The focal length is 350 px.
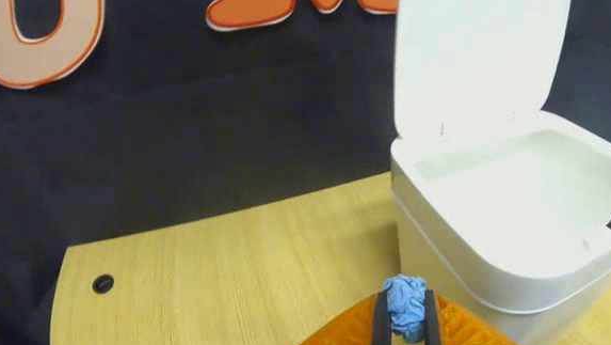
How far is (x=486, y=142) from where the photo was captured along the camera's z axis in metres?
0.296

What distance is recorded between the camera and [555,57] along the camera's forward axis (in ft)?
0.838

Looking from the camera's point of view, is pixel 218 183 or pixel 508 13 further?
pixel 218 183

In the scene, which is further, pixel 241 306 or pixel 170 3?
pixel 241 306

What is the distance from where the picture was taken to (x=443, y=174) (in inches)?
12.19

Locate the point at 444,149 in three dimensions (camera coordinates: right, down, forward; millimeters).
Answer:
(126, -24, 292)

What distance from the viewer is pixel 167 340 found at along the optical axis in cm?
43.3

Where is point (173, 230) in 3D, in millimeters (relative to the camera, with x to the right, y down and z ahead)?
(-266, 127, 632)

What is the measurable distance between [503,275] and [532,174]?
0.245 meters

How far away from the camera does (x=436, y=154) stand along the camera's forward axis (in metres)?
0.289

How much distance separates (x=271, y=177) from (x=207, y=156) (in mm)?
122

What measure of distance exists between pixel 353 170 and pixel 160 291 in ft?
1.403

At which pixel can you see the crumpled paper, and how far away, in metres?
(404, 303), 0.124 metres

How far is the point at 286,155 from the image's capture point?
564 mm

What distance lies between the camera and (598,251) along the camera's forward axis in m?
0.140

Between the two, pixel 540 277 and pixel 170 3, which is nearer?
pixel 540 277

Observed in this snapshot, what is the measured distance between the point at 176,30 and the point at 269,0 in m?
0.126

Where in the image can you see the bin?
[529,231]

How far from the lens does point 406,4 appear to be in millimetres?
210
